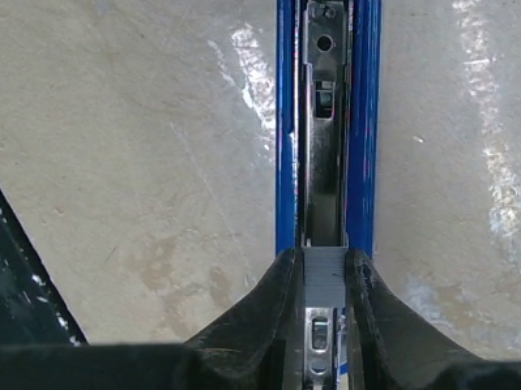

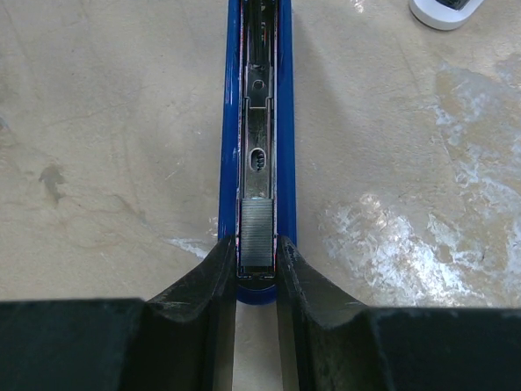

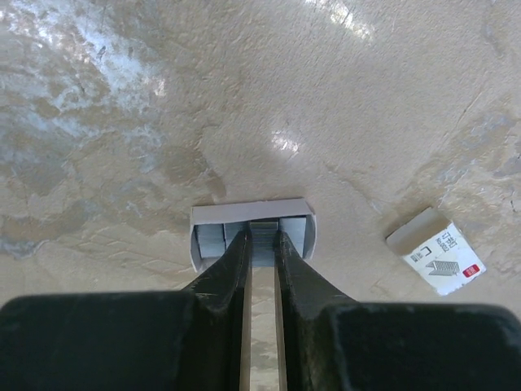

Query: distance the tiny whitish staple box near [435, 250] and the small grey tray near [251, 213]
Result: Approx. 10.0 cm.
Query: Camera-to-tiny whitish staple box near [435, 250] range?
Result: Approx. 16.7 cm.
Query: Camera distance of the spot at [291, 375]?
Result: Approx. 7.0 cm.
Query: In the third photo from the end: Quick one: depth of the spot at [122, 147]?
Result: Approx. 19.2 cm.
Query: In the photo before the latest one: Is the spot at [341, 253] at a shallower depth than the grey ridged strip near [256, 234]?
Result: No.
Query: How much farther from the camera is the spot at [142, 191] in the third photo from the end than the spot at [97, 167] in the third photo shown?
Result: 6.6 cm.
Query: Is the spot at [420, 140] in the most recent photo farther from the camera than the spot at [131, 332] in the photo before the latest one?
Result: Yes.
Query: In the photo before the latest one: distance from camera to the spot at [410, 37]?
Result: Approx. 16.6 cm.
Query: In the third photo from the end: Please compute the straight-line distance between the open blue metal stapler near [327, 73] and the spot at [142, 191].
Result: Approx. 9.0 cm.
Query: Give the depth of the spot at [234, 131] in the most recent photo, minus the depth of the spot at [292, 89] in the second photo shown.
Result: -3.0 cm.
